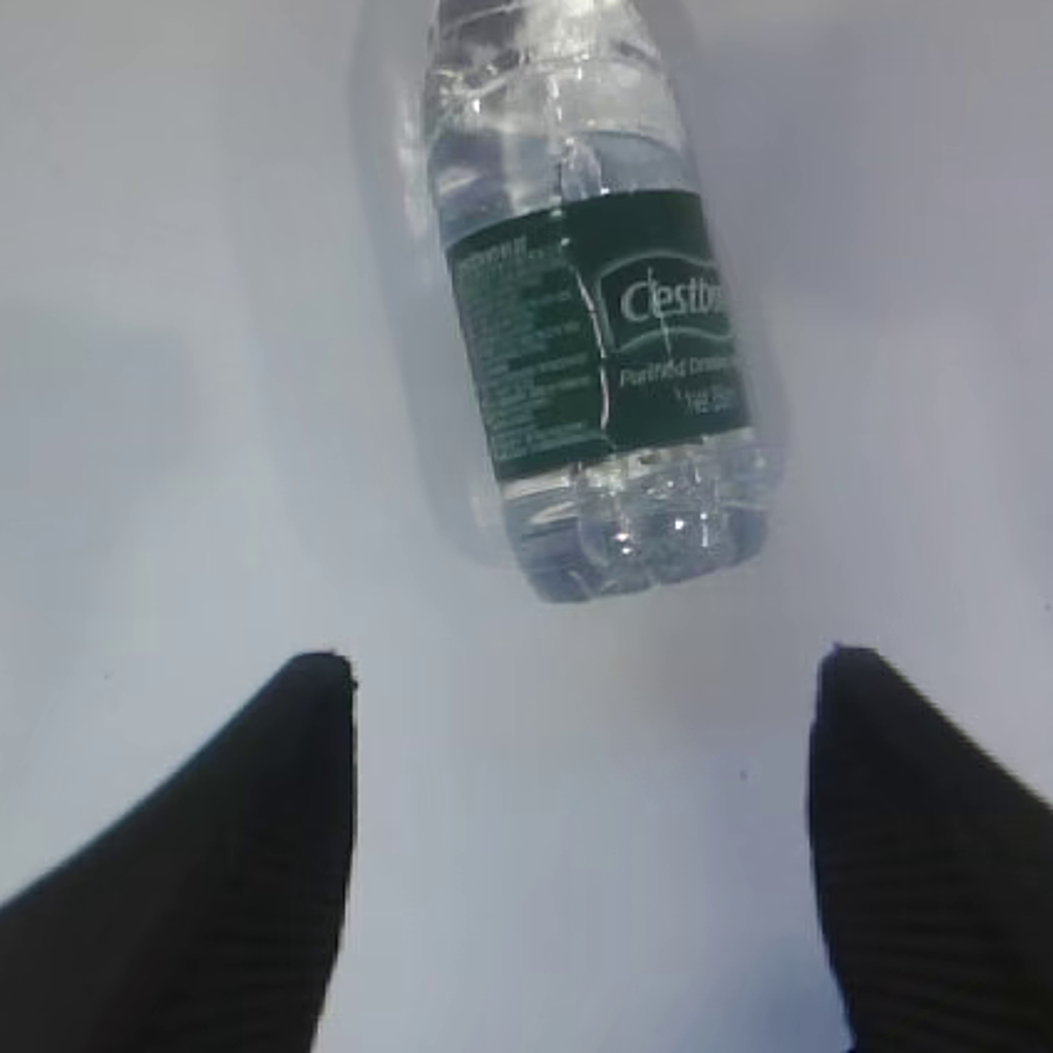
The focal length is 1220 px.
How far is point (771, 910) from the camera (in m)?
0.302
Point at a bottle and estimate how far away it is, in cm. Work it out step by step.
Pixel: (587, 276)
Opposite edges: (445, 247), (697, 190)
Apparent size = sqrt((697 - 445)**2 + (247 - 190)**2) = 258 px
Real size ~ 5.6 cm
Depth = focal length * real size / apparent size = 1220 * 5.6 / 258 = 26.5 cm
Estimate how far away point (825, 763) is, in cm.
11.4
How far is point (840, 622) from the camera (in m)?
0.308
